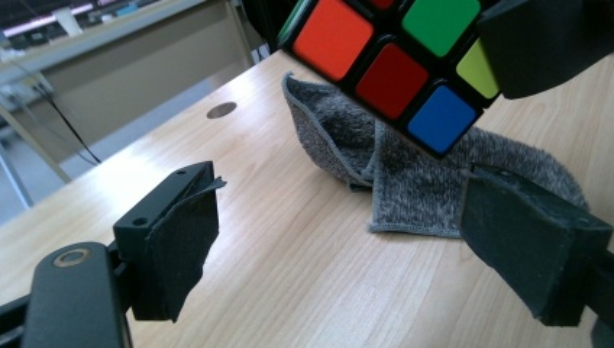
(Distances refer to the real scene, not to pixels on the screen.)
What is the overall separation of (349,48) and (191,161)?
0.322m

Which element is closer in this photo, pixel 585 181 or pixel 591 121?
pixel 585 181

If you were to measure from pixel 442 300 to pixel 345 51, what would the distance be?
0.503 feet

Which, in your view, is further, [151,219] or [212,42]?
[212,42]

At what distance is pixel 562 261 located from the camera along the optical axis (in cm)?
6.5

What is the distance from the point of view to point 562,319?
2.69 inches

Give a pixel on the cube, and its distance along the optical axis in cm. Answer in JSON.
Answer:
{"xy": [391, 58], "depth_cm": 10.9}

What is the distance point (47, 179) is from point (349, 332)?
2024 millimetres

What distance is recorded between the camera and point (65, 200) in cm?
39.4

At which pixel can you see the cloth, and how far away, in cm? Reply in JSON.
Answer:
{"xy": [419, 180], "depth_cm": 22.7}

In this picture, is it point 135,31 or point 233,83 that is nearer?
point 233,83

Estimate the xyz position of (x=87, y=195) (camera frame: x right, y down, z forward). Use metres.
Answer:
(-0.274, 0.026, 0.390)

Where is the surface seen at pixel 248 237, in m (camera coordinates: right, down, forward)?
(-0.049, 0.053, 0.263)

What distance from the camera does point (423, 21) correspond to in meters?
0.104

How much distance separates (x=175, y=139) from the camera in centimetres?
44.7

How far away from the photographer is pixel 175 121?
0.504 meters

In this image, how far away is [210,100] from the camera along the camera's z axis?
53.3 centimetres

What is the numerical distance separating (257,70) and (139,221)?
1.836 ft

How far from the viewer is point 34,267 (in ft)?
1.006
